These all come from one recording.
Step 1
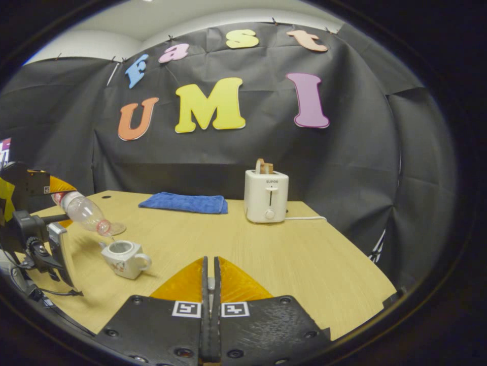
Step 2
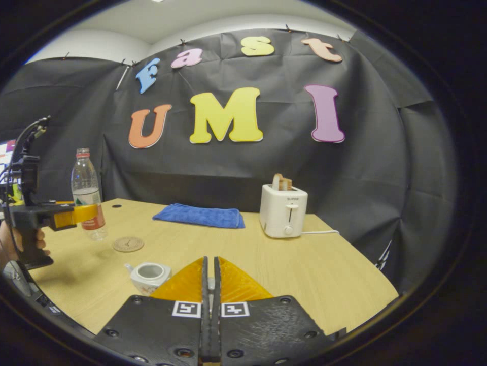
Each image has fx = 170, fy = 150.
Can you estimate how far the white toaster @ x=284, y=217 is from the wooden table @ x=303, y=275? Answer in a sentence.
The vector from the wooden table @ x=303, y=275 to the white toaster @ x=284, y=217 has a length of 20.7 cm.
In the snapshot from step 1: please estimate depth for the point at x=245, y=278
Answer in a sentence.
The point at x=245, y=278 is at a depth of 9.8 cm.
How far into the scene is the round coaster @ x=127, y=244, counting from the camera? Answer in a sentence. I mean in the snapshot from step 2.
The distance between the camera and the round coaster @ x=127, y=244 comes out to 32.3 cm.
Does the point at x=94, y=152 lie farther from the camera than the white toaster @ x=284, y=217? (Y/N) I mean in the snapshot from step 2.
Y
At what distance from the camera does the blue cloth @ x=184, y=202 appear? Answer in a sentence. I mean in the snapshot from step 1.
The range from the camera to the blue cloth @ x=184, y=202 is 59.8 cm.
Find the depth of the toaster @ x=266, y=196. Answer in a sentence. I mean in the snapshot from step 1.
The toaster @ x=266, y=196 appears at a camera distance of 46.1 cm.
